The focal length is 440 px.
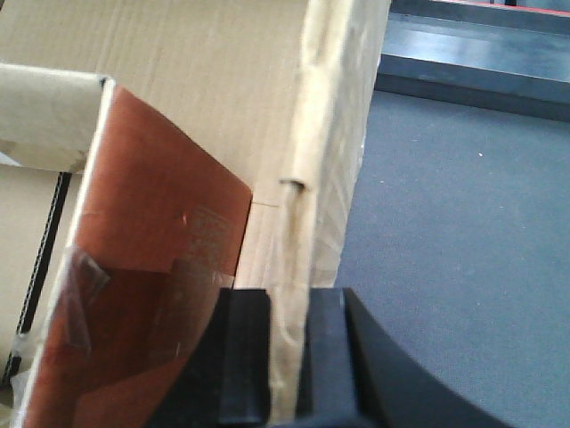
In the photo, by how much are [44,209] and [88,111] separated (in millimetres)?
153

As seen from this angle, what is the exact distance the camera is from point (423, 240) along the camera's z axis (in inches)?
24.23

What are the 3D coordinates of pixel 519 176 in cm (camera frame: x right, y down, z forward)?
(36.2, -3.5, 68.6)

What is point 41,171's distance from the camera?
0.952 feet

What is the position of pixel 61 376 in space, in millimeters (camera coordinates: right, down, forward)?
(-61, 48, 121)

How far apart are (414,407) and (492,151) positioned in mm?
742

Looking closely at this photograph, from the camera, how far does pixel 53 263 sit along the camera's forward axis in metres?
0.28

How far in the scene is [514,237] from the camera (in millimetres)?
613

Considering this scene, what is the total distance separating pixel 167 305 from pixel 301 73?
0.390 feet

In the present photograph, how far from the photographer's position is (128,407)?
0.515 feet

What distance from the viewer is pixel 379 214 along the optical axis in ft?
2.12

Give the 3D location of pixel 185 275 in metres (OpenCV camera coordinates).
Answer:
(-0.042, 0.032, 0.186)

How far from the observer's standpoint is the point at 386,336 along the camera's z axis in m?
0.09

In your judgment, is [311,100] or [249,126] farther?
[249,126]

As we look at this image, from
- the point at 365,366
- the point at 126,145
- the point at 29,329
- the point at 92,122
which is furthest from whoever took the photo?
the point at 29,329

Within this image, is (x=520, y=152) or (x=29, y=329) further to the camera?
(x=520, y=152)

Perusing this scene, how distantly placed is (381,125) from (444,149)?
0.373 ft

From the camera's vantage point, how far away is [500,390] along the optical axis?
1.587ft

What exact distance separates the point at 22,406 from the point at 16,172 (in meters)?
0.22

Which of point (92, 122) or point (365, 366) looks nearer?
point (365, 366)

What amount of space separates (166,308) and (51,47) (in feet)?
0.78

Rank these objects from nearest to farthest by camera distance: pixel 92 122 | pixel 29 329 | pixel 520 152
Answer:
1. pixel 92 122
2. pixel 29 329
3. pixel 520 152

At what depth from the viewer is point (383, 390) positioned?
0.226ft
